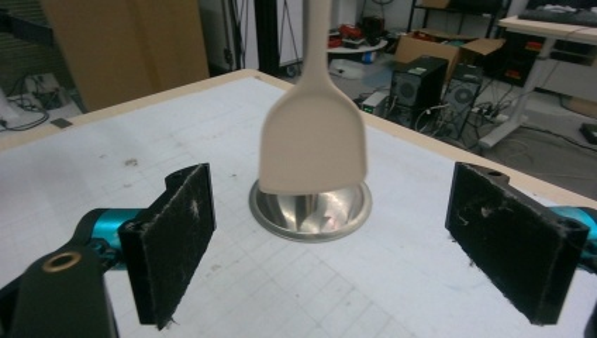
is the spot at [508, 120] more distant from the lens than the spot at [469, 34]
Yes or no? No
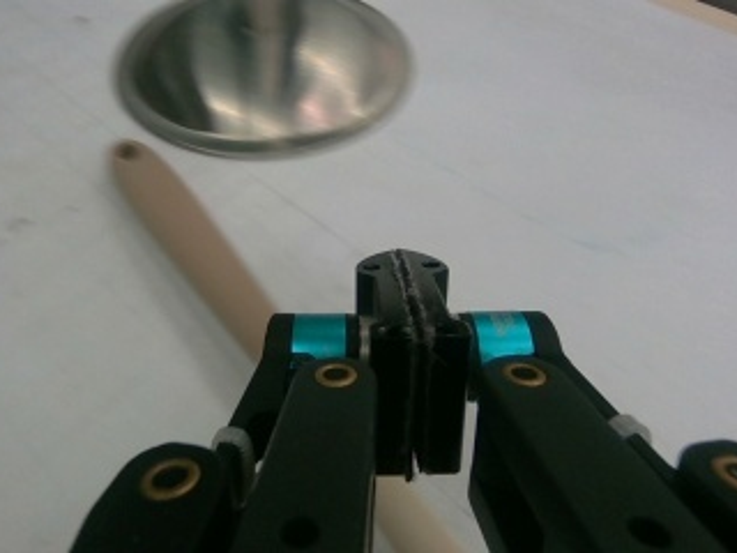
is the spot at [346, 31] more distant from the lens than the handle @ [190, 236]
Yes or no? Yes
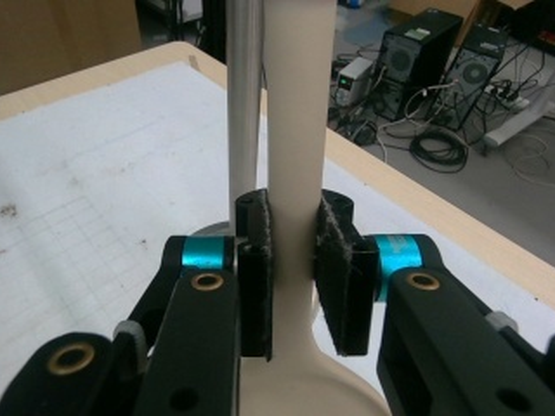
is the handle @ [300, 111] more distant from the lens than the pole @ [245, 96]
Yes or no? No
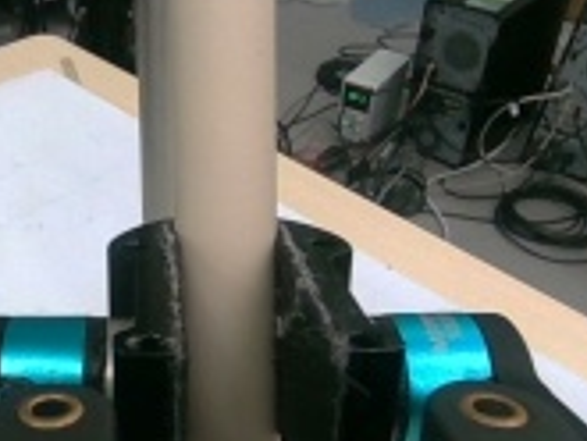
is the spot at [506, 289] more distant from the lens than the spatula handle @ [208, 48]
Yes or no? Yes
